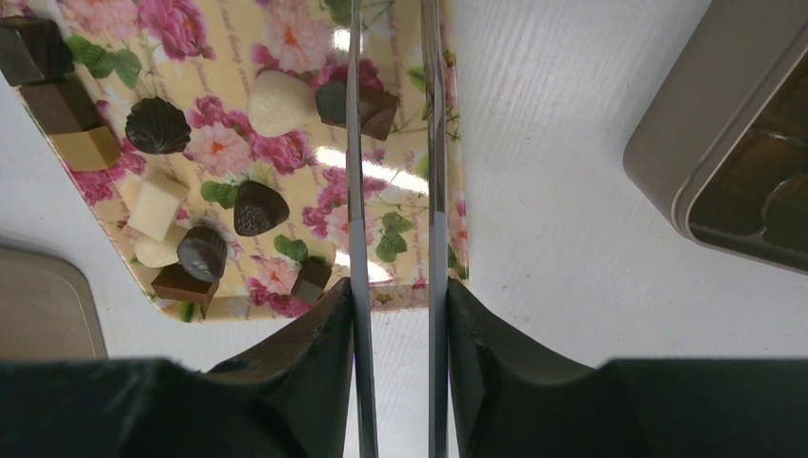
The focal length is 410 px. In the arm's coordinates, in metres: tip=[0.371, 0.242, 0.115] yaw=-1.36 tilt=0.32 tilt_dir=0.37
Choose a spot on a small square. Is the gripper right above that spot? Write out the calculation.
Small square: at (88, 148)
Spot straight below the gripper: (411, 176)
Gap right in the picture ≈ -0.165 m
Gap up in the picture ≈ 0.021 m
Picture right, in the arm's axes = (cos(yaw), sin(yaw)) = (cos(-1.36), sin(-1.36)) = (0.209, -0.978)
Picture up, in the arm's axes = (-sin(yaw), cos(yaw)) = (0.978, 0.209)
Move = gap right × picture right + gap up × picture up = -0.165 × (0.209, -0.978) + 0.021 × (0.978, 0.209) = (-0.014, 0.166) m
Goal = tip + move = (0.371, 0.242) + (-0.014, 0.166) = (0.357, 0.408) m
Length of the move = √((-0.014)² + 0.166²) = 0.167 m
Lined up (within 0.02 m)? 0.167 ≥ 0.02, so no
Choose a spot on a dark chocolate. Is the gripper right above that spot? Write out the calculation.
Dark chocolate: at (158, 129)
Spot straight below the gripper: (411, 176)
Gap right in the picture ≈ -0.125 m
Gap up in the picture ≈ 0.031 m
Picture right, in the arm's axes = (cos(yaw), sin(yaw)) = (cos(-1.36), sin(-1.36)) = (0.209, -0.978)
Picture up, in the arm's axes = (-sin(yaw), cos(yaw)) = (0.978, 0.209)
Move = gap right × picture right + gap up × picture up = -0.125 × (0.209, -0.978) + 0.031 × (0.978, 0.209) = (0.004, 0.129) m
Goal = tip + move = (0.371, 0.242) + (0.004, 0.129) = (0.375, 0.371) m
Length of the move = √(0.004² + 0.129²) = 0.129 m
Lined up (within 0.02 m)? 0.129 ≥ 0.02, so no
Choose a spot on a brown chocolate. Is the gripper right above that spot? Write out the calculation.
Brown chocolate: at (175, 285)
Spot straight below the gripper: (411, 176)
Gap right in the picture ≈ -0.148 m
Gap up in the picture ≈ -0.071 m
Picture right, in the arm's axes = (cos(yaw), sin(yaw)) = (cos(-1.36), sin(-1.36)) = (0.209, -0.978)
Picture up, in the arm's axes = (-sin(yaw), cos(yaw)) = (0.978, 0.209)
Move = gap right × picture right + gap up × picture up = -0.148 × (0.209, -0.978) + (-0.071) × (0.978, 0.209) = (-0.100, 0.130) m
Goal = tip + move = (0.371, 0.242) + (-0.100, 0.130) = (0.271, 0.372) m
Length of the move = √((-0.100)² + 0.130²) = 0.164 m
Lined up (within 0.02 m)? 0.164 ≥ 0.02, so no
